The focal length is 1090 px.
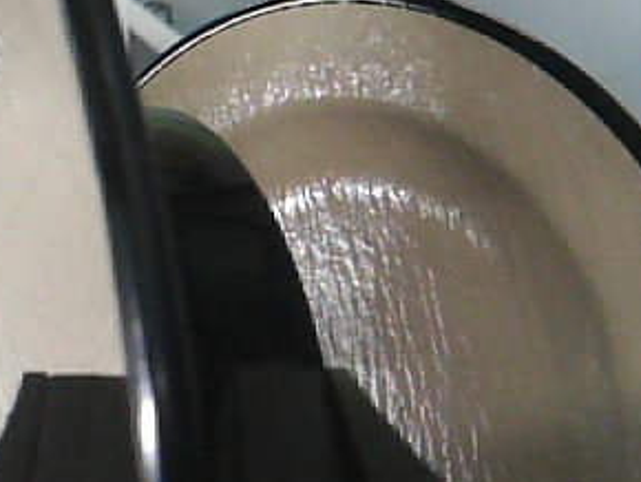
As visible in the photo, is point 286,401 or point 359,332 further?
point 359,332

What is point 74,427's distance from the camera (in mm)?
98

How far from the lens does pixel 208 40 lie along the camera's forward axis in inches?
12.02

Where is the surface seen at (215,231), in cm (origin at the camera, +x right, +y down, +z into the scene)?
(-1.2, -0.1, 12.3)

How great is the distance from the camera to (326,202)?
0.978 ft

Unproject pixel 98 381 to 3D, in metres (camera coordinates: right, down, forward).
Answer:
(-0.021, 0.014, 0.104)

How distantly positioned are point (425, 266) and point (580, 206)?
4.3cm

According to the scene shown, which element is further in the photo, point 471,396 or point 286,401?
point 471,396

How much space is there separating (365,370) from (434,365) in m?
0.018

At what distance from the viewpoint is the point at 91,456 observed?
9.4 centimetres

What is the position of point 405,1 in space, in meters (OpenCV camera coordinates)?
(0.021, -0.061, 0.277)

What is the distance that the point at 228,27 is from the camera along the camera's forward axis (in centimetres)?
30.1

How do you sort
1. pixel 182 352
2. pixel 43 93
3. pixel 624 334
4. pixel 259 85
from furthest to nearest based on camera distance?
pixel 259 85
pixel 624 334
pixel 43 93
pixel 182 352

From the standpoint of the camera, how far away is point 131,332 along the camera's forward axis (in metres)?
0.096

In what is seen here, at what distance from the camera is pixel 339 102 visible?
29.1 centimetres

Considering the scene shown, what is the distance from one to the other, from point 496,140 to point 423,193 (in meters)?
0.024

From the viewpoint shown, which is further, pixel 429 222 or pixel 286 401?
pixel 429 222

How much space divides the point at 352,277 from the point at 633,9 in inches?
44.42

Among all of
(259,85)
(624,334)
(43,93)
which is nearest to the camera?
(43,93)

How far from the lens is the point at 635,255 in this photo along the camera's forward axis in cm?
25.0

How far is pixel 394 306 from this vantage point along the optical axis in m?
0.287

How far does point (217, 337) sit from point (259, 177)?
20.0cm

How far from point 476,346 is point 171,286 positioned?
187mm
